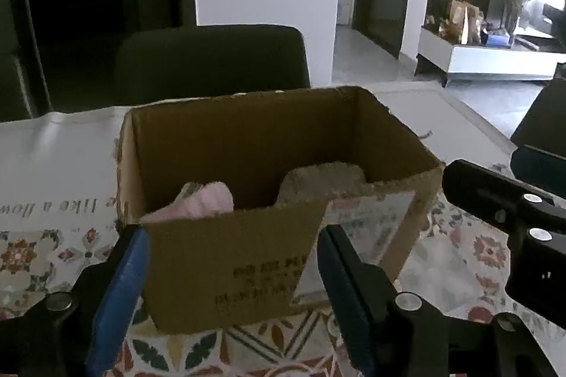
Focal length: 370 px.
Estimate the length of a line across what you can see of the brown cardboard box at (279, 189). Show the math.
Physical size ≈ 20.0 cm
Edges: (268, 92), (293, 310)
Size in the image = √((293 − 268)² + (310 − 92)²) = 219 px
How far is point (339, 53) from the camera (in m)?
2.912
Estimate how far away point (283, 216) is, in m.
0.220
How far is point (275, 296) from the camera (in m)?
0.276
